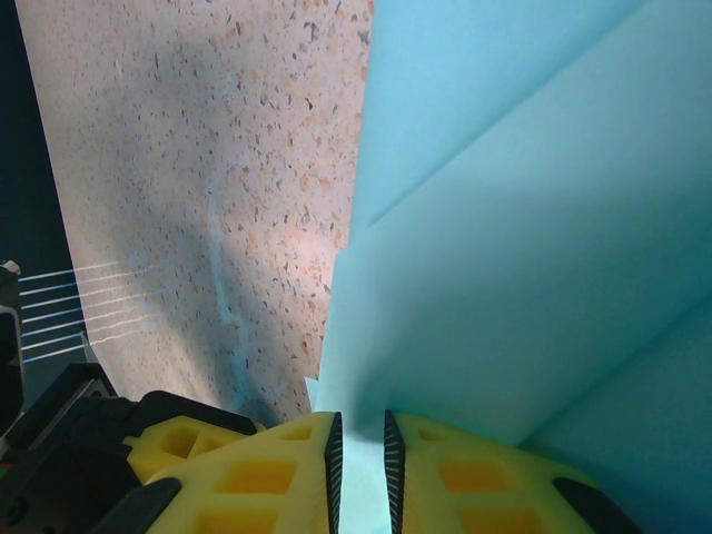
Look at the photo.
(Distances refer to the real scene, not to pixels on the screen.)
Next, the distance between the spot at pixel (432, 392) and the spot at pixel (506, 45).
5.9 cm.
Estimate, in the real 3D scene, the distance from the spot at pixel (317, 318) to the spot at pixel (53, 434).
9.1 cm.
Which one is more in the foreground, the spot at pixel (432, 392) or the spot at pixel (319, 261)?
The spot at pixel (432, 392).
What distance is the spot at pixel (317, 318) from the camera at?
12.0 cm.
Which is further off, the spot at pixel (506, 45) or the spot at pixel (53, 434)?
The spot at pixel (53, 434).
Which of the spot at pixel (211, 386) and the spot at pixel (494, 358) is at the front, depth-wise?
The spot at pixel (494, 358).
